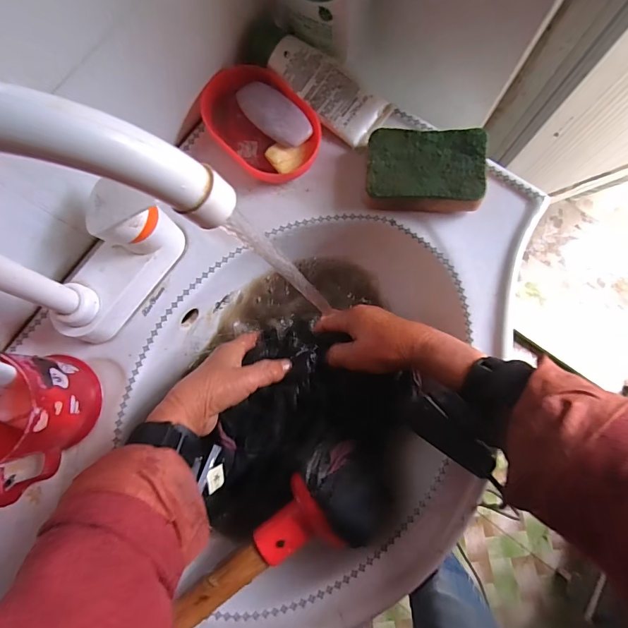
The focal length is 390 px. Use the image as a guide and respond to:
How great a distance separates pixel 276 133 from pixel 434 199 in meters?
0.159

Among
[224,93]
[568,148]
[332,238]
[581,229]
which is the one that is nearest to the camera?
[224,93]

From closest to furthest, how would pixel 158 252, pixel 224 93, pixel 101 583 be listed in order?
1. pixel 101 583
2. pixel 158 252
3. pixel 224 93

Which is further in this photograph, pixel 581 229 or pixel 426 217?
pixel 581 229

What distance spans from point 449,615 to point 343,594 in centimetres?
33.8

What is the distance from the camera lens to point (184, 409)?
32.2 centimetres

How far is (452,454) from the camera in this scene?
0.951 feet

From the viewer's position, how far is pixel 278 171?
1.260 ft

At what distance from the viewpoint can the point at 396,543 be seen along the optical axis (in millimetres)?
337

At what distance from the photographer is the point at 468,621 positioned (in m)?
0.554

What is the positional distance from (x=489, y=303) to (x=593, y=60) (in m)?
0.317

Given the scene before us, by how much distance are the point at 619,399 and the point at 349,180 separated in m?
0.289

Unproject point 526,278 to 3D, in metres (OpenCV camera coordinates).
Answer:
(0.604, -0.102, 1.125)

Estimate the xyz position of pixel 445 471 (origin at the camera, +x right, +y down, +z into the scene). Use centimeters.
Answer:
(11.4, 13.7, 34.2)

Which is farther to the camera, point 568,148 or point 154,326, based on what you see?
point 568,148

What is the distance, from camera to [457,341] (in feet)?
1.023

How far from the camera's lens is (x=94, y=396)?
1.174ft

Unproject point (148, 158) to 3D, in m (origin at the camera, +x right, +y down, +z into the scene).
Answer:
(-0.060, -0.056, 0.143)

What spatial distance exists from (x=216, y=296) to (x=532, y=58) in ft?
1.367

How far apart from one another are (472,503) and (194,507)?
0.226 meters

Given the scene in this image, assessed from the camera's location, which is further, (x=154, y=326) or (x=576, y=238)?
(x=576, y=238)

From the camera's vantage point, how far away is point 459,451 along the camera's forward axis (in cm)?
28.8

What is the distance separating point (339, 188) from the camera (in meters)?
0.399
